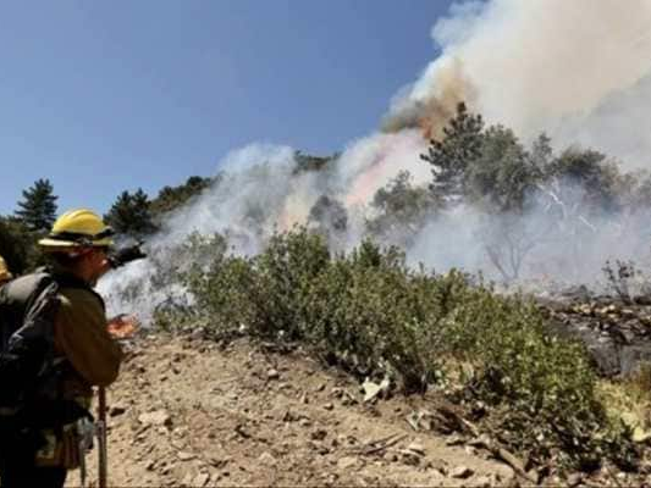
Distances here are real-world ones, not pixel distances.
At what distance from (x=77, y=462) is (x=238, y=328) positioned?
375 cm

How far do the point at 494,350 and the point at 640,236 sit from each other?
92.0 feet

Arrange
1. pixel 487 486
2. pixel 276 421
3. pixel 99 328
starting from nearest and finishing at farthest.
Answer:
1. pixel 99 328
2. pixel 487 486
3. pixel 276 421

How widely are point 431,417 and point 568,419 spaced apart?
94 cm

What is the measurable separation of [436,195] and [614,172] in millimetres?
9371

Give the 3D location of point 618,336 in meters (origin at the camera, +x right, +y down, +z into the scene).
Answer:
(5.12, 1.61, 11.65)

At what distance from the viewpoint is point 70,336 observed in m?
2.76

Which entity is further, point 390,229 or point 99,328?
point 390,229

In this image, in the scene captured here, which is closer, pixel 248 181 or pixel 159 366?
pixel 159 366

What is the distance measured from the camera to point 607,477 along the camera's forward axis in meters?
4.26

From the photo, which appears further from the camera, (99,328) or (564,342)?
(564,342)

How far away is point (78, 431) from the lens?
2961 mm

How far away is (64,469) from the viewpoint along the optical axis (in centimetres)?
289

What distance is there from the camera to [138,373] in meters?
5.81

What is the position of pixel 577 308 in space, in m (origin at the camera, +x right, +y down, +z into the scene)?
(5.65, 1.44, 14.95)

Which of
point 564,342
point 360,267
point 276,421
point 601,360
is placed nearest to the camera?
point 276,421

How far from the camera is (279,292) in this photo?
6.87m

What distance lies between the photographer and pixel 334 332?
239 inches

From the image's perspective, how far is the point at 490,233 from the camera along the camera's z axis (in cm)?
3137

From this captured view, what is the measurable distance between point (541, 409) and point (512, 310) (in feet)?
7.73

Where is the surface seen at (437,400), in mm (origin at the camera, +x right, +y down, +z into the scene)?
(895, 1252, 5268)

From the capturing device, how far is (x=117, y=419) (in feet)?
16.5

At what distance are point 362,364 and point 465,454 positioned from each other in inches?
63.7
